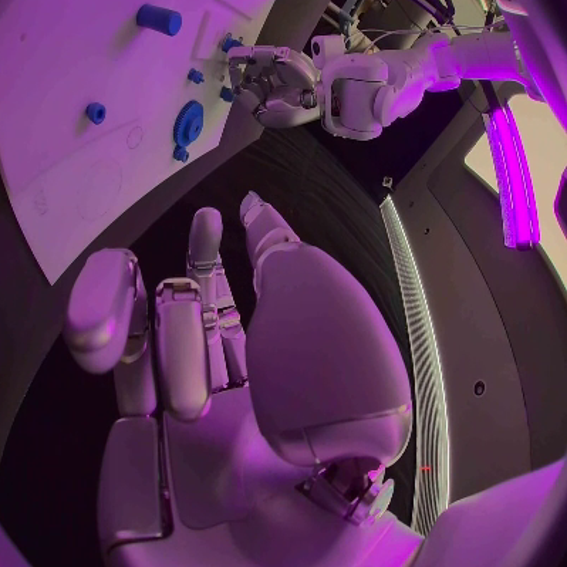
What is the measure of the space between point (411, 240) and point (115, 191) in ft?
8.05

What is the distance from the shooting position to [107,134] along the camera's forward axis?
10.7 centimetres

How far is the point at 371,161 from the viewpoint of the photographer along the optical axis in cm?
247.7

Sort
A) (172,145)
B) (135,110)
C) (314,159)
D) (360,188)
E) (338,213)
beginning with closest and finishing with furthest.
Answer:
(135,110)
(172,145)
(338,213)
(314,159)
(360,188)

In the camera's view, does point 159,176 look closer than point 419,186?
Yes

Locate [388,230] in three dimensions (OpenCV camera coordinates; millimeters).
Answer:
(1393, -535, 2304)

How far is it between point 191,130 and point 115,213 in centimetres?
14.2

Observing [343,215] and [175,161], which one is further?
[343,215]

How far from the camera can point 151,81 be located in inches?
4.48

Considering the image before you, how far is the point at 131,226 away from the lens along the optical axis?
236 millimetres

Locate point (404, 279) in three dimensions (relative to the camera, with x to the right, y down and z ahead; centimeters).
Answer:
(123.0, -2.5, 175.8)

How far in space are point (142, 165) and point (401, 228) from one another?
2.61 meters

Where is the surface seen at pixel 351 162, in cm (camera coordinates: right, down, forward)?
(101.7, -137.7, 248.9)

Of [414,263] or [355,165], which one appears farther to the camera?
[355,165]

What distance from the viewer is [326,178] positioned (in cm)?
191.1

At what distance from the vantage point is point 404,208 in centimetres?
230.6

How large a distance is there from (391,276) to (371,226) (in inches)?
20.69

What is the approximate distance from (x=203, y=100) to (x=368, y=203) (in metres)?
2.58

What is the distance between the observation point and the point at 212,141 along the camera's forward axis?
13.37 inches

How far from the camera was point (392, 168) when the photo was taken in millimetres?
2505

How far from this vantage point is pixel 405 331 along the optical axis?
4.894 feet

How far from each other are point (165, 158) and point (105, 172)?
0.362 ft

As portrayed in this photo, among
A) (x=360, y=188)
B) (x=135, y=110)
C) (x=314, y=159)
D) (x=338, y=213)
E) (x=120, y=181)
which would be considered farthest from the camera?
(x=360, y=188)
